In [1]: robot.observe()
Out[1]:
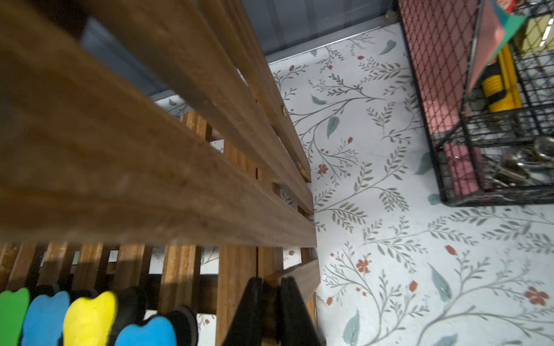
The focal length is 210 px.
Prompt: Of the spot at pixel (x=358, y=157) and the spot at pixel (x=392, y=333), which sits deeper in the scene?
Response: the spot at pixel (x=358, y=157)

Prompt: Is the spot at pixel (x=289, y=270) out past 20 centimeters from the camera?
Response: no

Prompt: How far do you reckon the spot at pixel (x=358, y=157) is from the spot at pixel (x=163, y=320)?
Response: 24.5 centimeters

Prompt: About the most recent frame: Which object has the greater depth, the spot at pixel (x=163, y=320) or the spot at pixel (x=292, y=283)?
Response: the spot at pixel (x=163, y=320)

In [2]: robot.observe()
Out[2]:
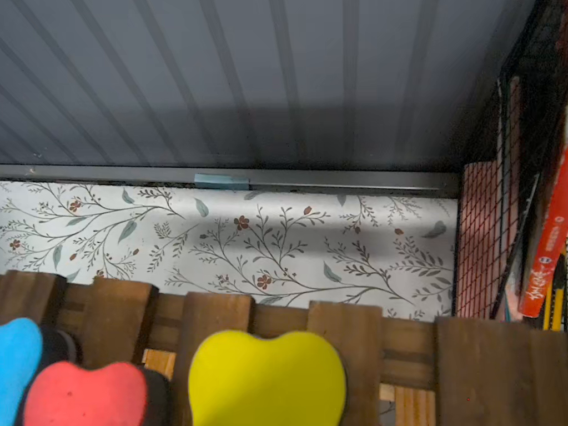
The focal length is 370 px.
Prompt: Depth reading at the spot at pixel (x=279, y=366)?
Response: 9.2 centimeters

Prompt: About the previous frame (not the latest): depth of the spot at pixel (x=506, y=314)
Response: 18.9 centimeters

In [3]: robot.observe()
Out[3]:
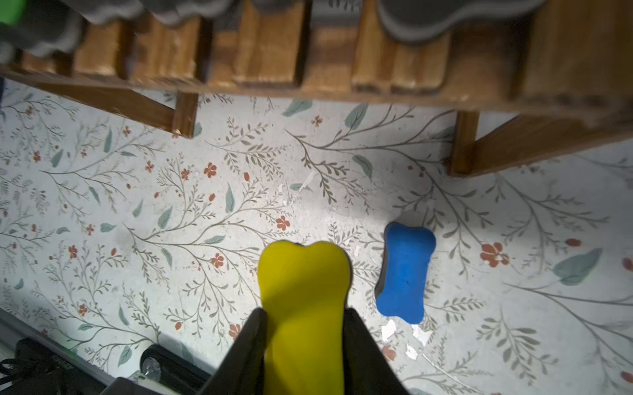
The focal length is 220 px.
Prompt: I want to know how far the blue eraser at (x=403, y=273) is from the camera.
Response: 17.7 centimeters

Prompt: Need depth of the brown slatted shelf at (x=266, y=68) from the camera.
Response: 7.0 centimeters

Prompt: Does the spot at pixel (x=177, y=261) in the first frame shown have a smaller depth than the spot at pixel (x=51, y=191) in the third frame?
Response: yes

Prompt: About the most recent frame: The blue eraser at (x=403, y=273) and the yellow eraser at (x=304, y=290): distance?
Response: 11.9 centimeters

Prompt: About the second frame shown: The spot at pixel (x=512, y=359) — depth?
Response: 10.7 centimeters

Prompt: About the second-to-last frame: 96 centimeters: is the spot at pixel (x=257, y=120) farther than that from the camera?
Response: no

